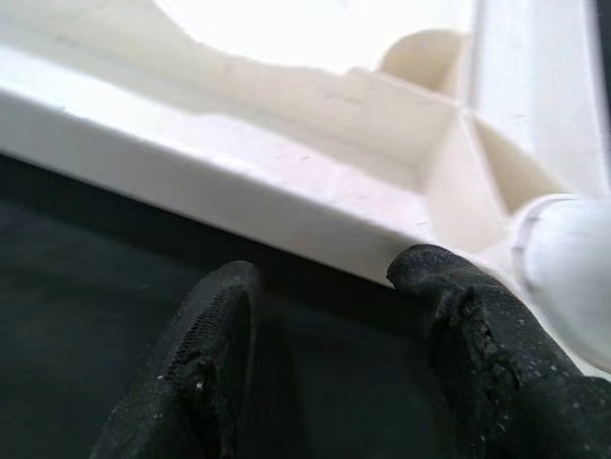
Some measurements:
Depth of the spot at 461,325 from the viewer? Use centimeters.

About 7.2 cm.

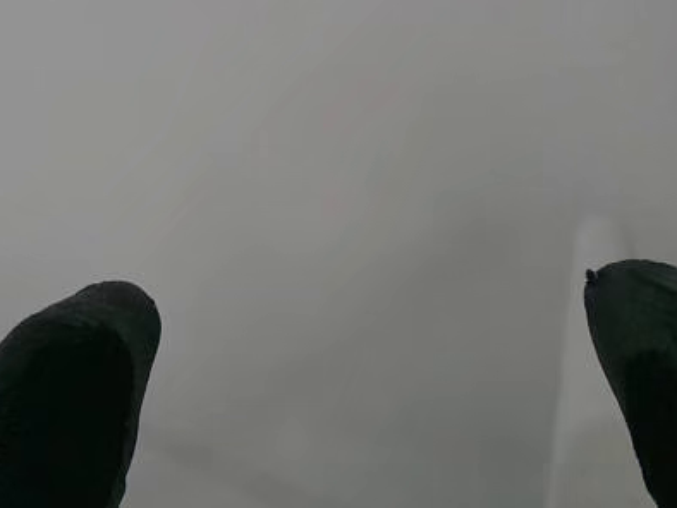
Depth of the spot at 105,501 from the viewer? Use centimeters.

About 8.8 cm.

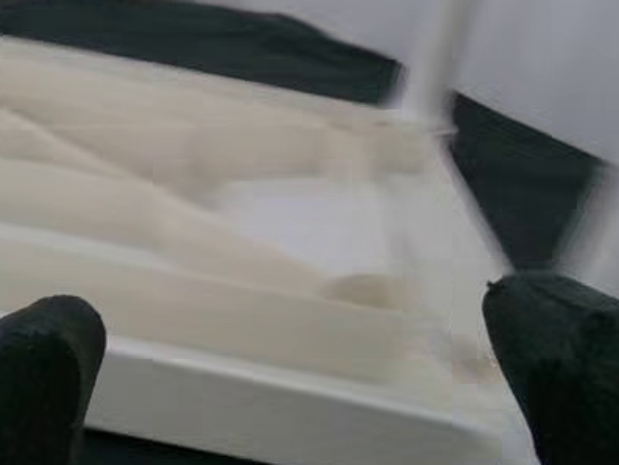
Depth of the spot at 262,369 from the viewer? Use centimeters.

About 16.7 cm.

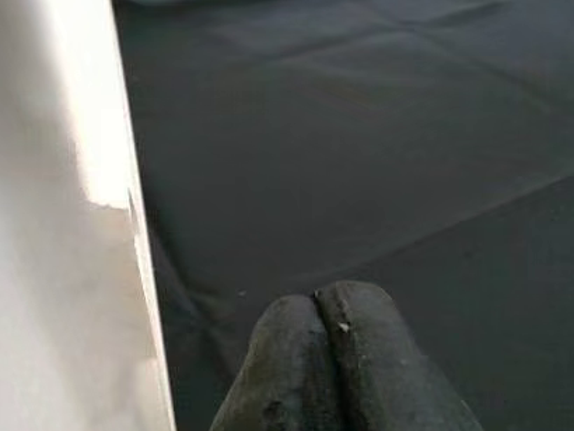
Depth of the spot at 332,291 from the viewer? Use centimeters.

About 8.8 cm.

